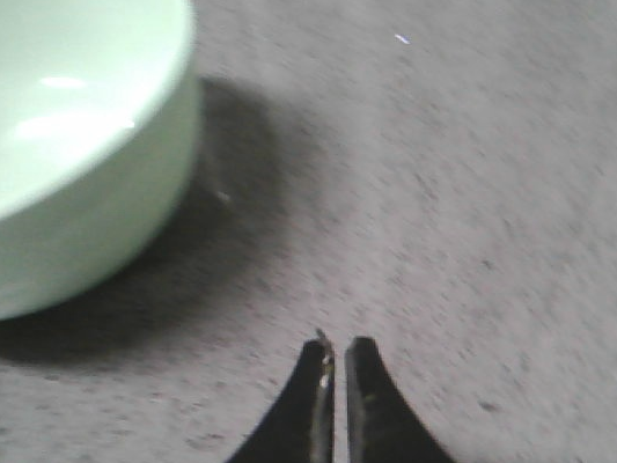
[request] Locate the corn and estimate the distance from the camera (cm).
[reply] Not in the image.
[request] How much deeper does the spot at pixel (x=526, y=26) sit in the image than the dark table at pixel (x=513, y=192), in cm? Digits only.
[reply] 9.1
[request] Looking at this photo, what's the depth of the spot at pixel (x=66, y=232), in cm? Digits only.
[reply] 18.8
